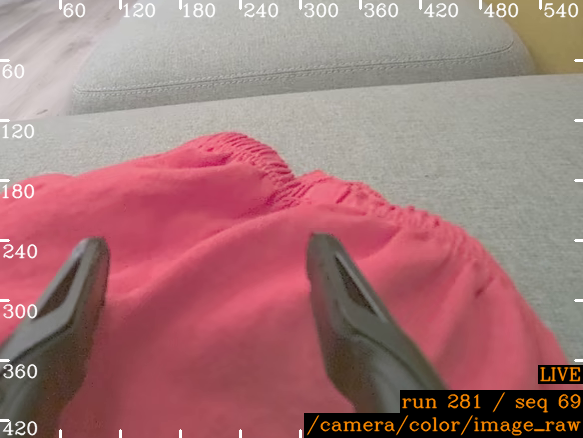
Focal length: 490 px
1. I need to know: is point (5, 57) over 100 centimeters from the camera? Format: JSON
{"result": true}
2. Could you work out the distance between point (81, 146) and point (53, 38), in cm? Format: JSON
{"result_cm": 207.6}
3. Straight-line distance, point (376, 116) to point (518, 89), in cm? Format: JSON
{"result_cm": 11.6}
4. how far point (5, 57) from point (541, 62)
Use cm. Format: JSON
{"result_cm": 198.2}
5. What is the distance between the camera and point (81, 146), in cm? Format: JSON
{"result_cm": 32.4}
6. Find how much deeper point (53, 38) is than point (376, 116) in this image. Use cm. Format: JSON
{"result_cm": 168.9}
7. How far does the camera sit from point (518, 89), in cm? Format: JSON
{"result_cm": 38.5}
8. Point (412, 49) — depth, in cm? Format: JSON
{"result_cm": 56.0}
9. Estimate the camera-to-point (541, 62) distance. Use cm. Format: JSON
{"result_cm": 63.4}
